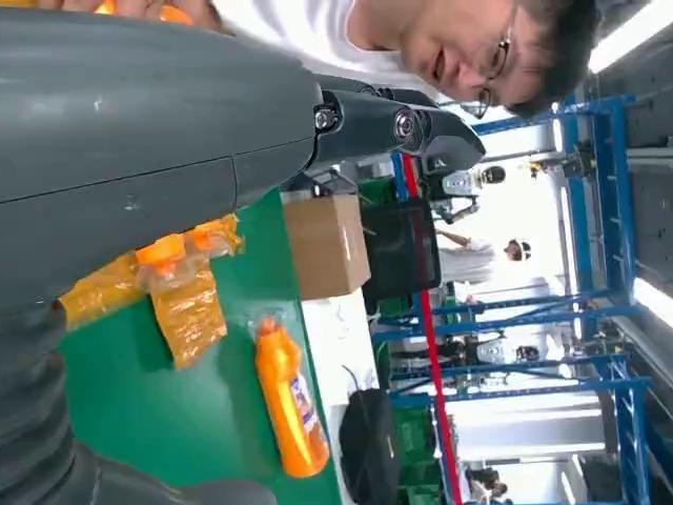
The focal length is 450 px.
(1) What's the distance from my viewpoint to the spot at (311, 276), in centimetres?
Solution: 99.3cm
(2) Is it the spot at (413, 428) or the spot at (150, 278) that's farther from the camera?
Solution: The spot at (413, 428)
(3) Please report the distance between the lens and the spot at (74, 359). In centimetres, please.
Solution: 45.3cm
(4) distance camera the spot at (329, 276)
In centimetres, please.
Solution: 98.6cm
(5) Depth difference? the spot at (431, 473) vs. the spot at (409, 246). In centimetres, please.
Solution: 84.8cm
